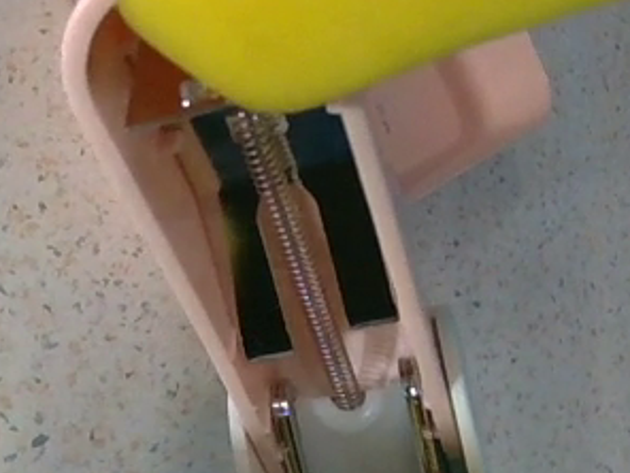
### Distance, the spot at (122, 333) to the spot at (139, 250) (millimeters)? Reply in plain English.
The estimated distance from the spot at (139, 250) to the spot at (122, 333) is 27 mm.

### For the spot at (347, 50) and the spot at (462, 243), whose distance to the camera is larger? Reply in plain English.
Looking at the spot at (347, 50) and the spot at (462, 243), the one further back is the spot at (462, 243).

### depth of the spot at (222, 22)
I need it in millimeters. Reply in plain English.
The range from the camera to the spot at (222, 22) is 51 mm.

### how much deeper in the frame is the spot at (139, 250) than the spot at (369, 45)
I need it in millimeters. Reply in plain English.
The additional distance from the camera to the spot at (139, 250), beyond the spot at (369, 45), is 208 mm.

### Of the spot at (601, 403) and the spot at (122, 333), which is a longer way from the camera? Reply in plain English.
Measured from the camera, the farther of the spot at (601, 403) and the spot at (122, 333) is the spot at (601, 403).

